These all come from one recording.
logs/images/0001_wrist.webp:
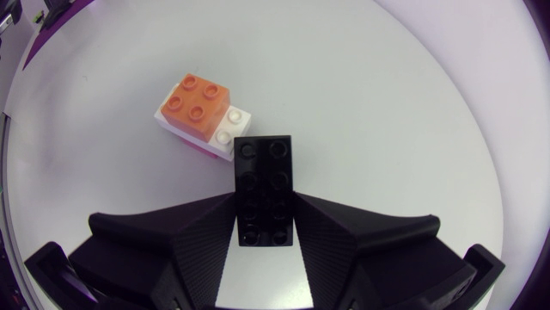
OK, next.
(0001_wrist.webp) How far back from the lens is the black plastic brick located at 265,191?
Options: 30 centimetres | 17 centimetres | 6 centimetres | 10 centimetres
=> 10 centimetres
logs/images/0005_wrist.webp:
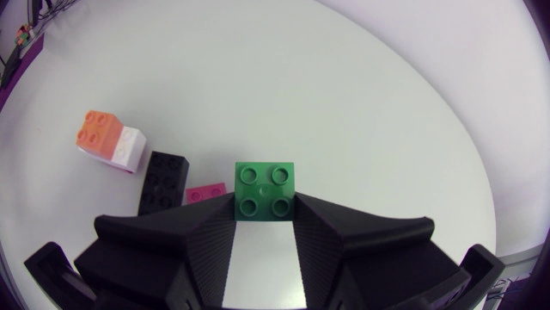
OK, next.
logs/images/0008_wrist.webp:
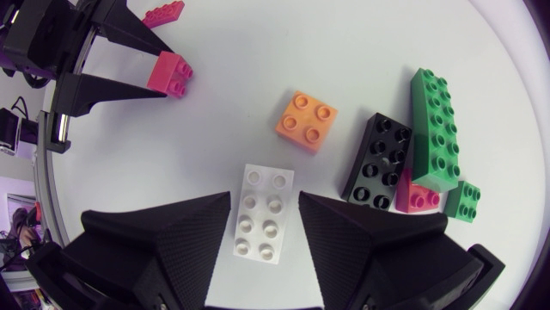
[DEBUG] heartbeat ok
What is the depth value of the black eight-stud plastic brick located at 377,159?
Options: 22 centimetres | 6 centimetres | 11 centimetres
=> 11 centimetres
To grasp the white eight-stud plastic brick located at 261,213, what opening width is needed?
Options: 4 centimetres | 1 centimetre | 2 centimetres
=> 4 centimetres
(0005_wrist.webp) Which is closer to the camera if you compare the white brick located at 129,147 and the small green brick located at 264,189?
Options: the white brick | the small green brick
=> the small green brick
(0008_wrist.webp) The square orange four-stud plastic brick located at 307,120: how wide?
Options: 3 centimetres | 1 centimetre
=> 3 centimetres
